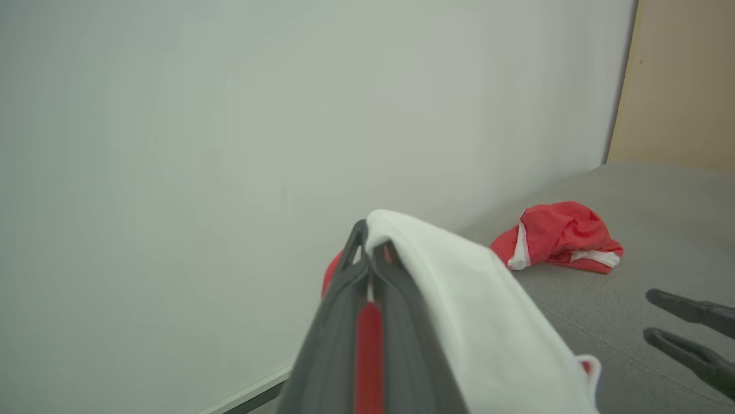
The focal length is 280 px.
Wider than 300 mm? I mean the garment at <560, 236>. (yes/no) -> No.
